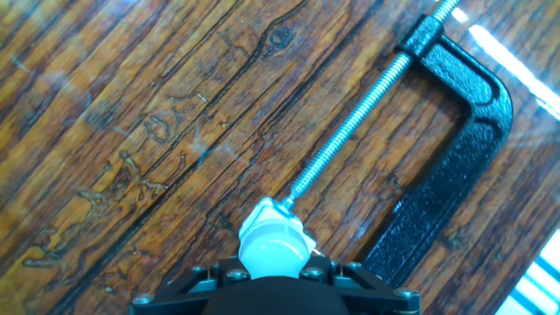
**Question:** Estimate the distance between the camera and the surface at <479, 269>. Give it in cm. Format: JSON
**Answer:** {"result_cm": 37.3}

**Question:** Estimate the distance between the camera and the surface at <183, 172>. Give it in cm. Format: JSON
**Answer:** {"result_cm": 35.9}

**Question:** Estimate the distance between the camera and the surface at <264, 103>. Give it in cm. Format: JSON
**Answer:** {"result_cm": 36.2}

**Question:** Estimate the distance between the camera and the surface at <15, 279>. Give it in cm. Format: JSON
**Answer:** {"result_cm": 35.2}

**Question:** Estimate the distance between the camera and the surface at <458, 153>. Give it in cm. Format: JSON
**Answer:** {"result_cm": 35.8}

